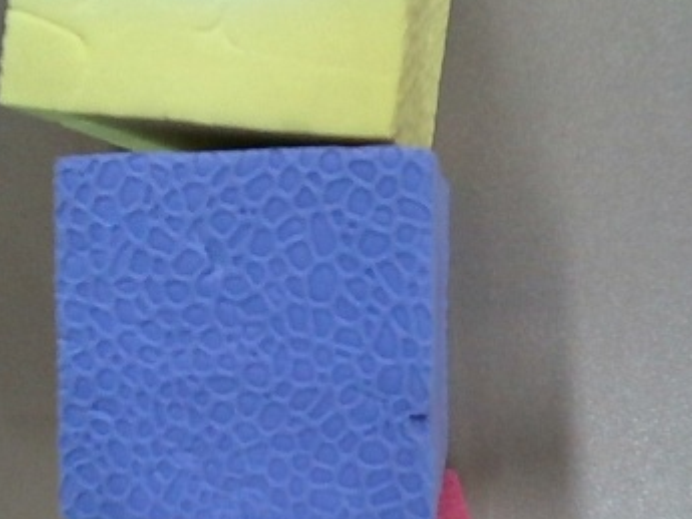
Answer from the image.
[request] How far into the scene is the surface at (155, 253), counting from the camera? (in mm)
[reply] It's about 113 millimetres away.
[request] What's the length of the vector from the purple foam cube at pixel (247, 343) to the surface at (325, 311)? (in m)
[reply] approx 0.012 metres
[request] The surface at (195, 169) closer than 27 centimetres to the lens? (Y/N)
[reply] Y
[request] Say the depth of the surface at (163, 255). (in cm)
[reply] About 11.3 centimetres from the camera.
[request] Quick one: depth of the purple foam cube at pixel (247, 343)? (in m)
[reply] I'd say 0.111 metres.
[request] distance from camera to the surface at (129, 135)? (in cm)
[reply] About 13.2 centimetres.
